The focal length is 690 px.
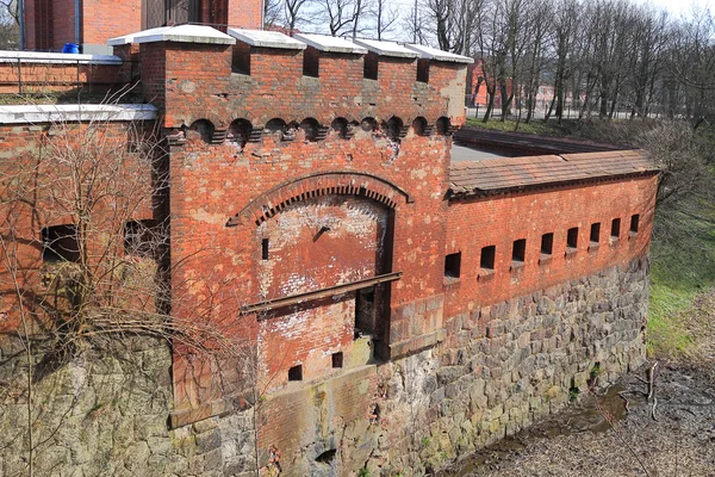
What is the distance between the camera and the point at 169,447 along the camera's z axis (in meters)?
8.25

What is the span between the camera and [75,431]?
7.48 meters

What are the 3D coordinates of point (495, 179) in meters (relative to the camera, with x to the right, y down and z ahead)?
(2.34, -1.00, 11.80)

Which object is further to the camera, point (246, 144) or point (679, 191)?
point (679, 191)

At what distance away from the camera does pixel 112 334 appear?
7.59 m

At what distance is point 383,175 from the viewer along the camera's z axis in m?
9.84

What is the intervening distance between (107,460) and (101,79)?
4.42 metres

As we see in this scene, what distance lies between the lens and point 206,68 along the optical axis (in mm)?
7633

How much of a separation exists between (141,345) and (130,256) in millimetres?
1037

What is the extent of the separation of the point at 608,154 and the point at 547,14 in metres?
29.5

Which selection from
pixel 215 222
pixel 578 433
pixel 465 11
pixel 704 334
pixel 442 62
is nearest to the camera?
pixel 215 222

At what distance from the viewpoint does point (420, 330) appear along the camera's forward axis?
1096cm

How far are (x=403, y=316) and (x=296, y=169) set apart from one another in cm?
314

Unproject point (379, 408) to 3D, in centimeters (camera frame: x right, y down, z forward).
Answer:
(34, 260, 1062)

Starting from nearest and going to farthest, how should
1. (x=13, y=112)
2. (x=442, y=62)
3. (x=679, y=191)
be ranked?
1. (x=13, y=112)
2. (x=442, y=62)
3. (x=679, y=191)

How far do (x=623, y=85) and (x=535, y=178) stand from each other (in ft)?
122

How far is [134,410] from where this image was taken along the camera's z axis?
792cm

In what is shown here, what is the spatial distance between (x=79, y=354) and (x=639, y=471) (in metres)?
9.34

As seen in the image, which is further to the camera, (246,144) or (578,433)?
(578,433)

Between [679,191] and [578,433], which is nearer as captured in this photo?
[578,433]

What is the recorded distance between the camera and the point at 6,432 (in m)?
6.97

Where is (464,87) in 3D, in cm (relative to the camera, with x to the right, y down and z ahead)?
(165, -233, 1072)

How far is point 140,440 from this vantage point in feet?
26.2
